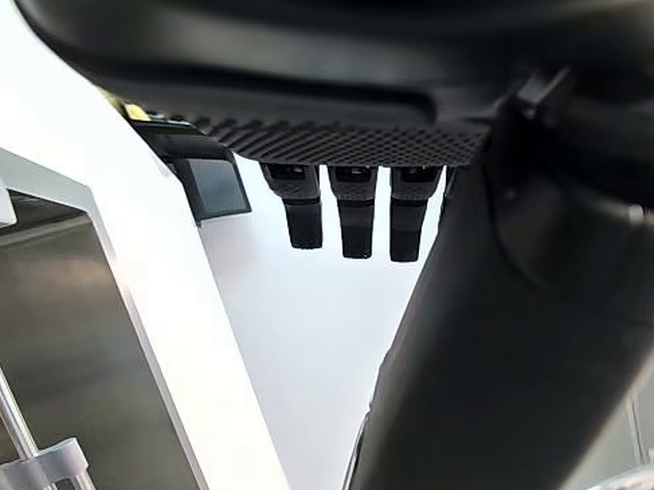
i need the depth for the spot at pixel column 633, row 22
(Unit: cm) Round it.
4 centimeters
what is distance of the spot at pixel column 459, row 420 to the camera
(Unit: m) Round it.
0.06 meters
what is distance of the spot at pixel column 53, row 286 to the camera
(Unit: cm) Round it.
33 centimeters
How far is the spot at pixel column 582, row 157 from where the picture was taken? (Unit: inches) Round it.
2 inches
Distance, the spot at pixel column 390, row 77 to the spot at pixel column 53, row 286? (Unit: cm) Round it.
35 centimeters
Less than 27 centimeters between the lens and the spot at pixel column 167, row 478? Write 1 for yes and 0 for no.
0
